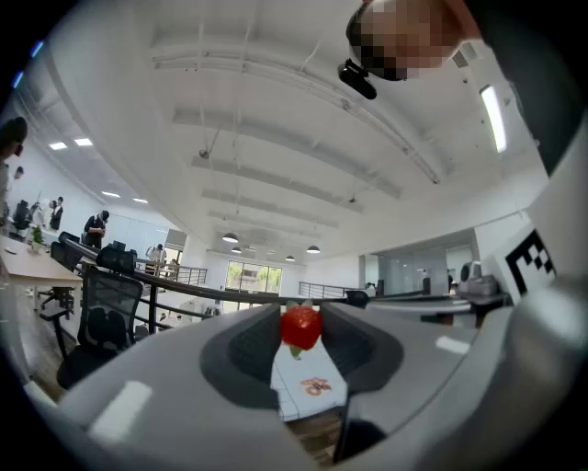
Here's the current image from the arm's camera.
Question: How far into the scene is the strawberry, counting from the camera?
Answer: 0.3ft

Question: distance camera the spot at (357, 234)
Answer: 15.7ft

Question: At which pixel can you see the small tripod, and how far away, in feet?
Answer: not in this picture

